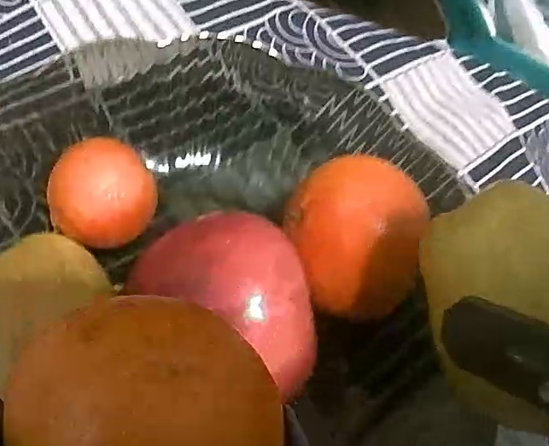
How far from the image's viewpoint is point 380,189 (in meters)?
0.200

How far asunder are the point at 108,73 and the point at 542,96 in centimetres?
30.9

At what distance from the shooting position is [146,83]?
26.3 centimetres

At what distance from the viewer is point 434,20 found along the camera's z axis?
512 millimetres

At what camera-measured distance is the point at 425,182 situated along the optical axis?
22.9 cm

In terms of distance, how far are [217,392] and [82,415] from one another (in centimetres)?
2.5

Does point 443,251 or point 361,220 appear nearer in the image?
point 443,251

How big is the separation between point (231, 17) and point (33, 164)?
0.151 meters

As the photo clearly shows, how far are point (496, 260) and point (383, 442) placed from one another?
0.354 feet

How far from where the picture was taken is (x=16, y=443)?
0.278 ft

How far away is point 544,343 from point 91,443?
0.099 meters

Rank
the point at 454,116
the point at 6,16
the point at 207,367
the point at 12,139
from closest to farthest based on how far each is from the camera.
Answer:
the point at 207,367
the point at 12,139
the point at 6,16
the point at 454,116

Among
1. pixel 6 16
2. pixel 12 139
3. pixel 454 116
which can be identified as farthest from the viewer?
pixel 454 116

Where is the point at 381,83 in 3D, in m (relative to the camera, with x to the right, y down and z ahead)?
(0.067, -0.083, 0.303)

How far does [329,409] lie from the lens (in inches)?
8.23

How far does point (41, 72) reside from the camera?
0.791ft

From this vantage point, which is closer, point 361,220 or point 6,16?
point 361,220

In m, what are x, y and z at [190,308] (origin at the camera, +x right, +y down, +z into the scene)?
(-0.017, 0.018, 0.107)

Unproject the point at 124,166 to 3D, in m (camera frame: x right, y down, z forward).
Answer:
(-0.059, -0.023, 0.201)

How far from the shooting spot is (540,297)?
125 mm

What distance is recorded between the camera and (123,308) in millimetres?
101

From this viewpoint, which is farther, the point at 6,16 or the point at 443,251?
the point at 6,16

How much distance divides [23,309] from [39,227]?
0.288 ft
